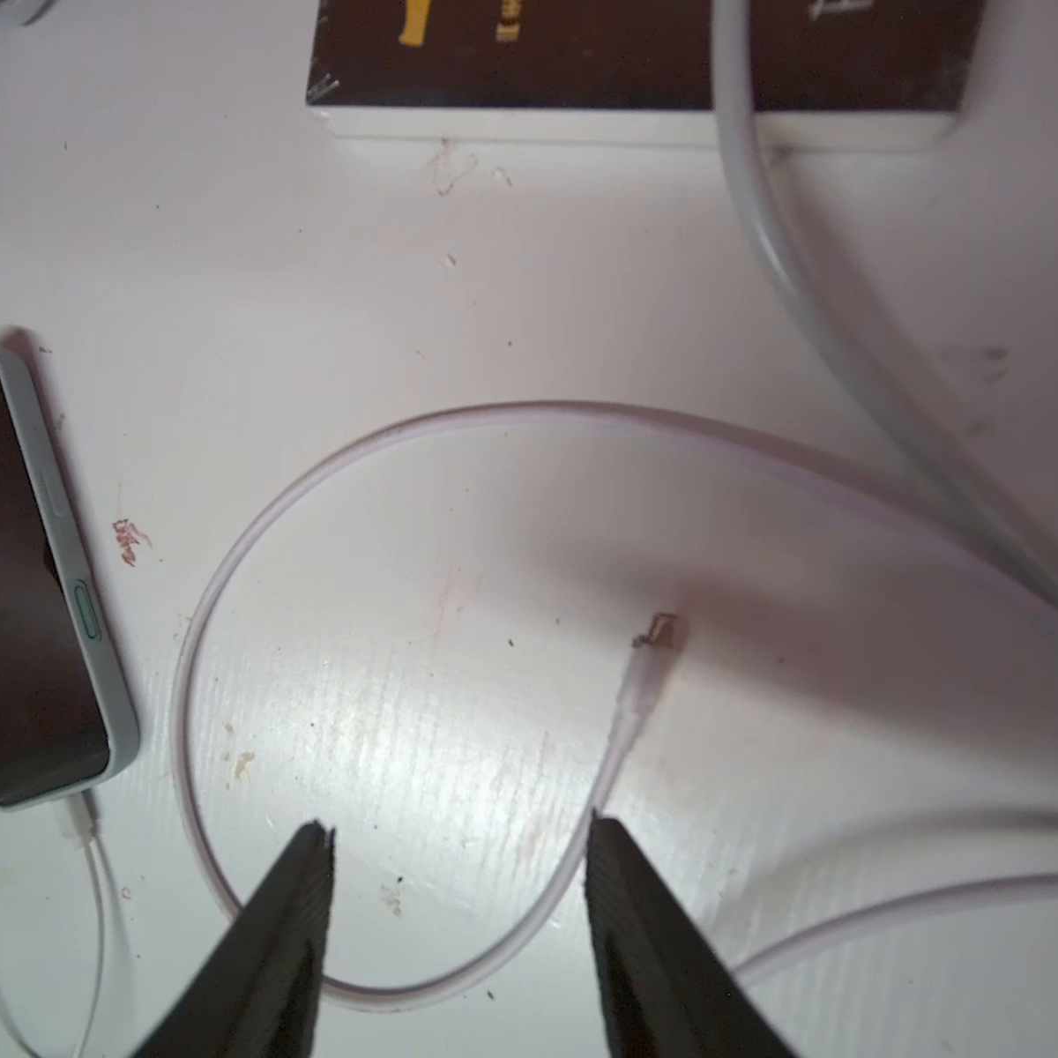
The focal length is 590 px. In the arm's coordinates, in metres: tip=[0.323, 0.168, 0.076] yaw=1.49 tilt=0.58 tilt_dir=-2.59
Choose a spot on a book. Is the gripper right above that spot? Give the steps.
Book: at (570, 71)
Where the gripper would land: (541, 726)
Error right in the picture ≈ 0.009 m
Error up in the picture ≈ 0.145 m
Picture right, in the arm's axes = (cos(yaw), sin(yaw)) = (cos(1.49), sin(1.49)) = (0.081, 0.997)
Picture up, in the arm's axes = (-sin(yaw), cos(yaw)) = (-0.997, 0.081)
Move = error right × picture right + error up × picture up = 0.009 × (0.081, 0.997) + 0.145 × (-0.997, 0.081) = (-0.144, 0.021) m
Target = tip + move = (0.323, 0.168) + (-0.144, 0.021) = (0.179, 0.189) m
Length of the move = √((-0.144)² + 0.021²) = 0.146 m
Lined up (within 0.02 m)? 0.146 ≥ 0.02, so no
